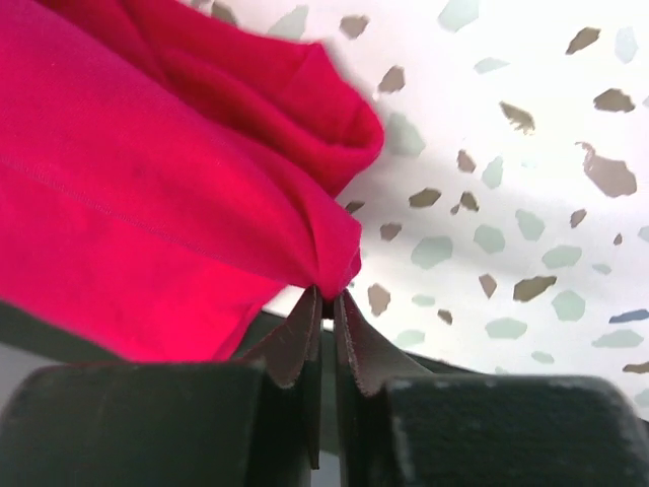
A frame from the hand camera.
Which way, and how far, should the hand shift sideways to be centered on the red cloth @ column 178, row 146, in cm? Roughly is fine.
Left 4 centimeters
How far forward along the tool axis does the red cloth sit relative to the gripper's fingertips, in cm? Roughly is fine.
Around 2 centimeters
